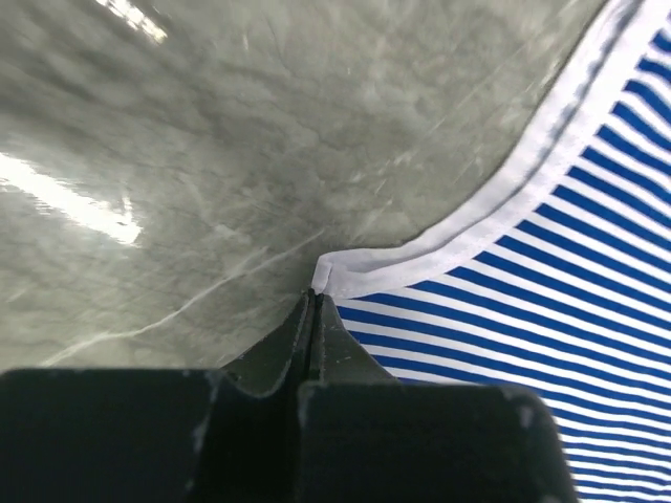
Depth of the point at (184, 66) from the viewer (inches)? Answer in a sentence.
The range from the camera to the point at (184, 66) is 4.9 inches.
Depth of the point at (669, 345) from the viewer (inches)? Answer in a sentence.
The range from the camera to the point at (669, 345) is 9.0 inches.
Depth of the point at (356, 140) from the viewer (inches)? Answer in a sentence.
The range from the camera to the point at (356, 140) is 5.8 inches.
Depth of the point at (222, 319) from the viewer (inches)? Answer in a sentence.
The range from the camera to the point at (222, 319) is 6.2 inches.
